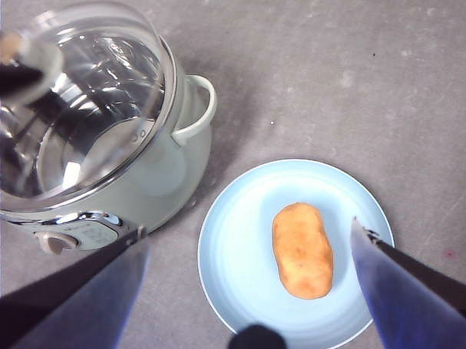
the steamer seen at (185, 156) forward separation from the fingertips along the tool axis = 22.4 centimetres
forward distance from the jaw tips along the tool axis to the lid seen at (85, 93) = 33.0 centimetres
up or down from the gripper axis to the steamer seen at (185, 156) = Down
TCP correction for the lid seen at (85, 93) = Left 20.9 centimetres, then up 0.2 centimetres
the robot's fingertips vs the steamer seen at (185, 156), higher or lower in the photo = Lower
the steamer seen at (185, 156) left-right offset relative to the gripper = Left 6.8 centimetres
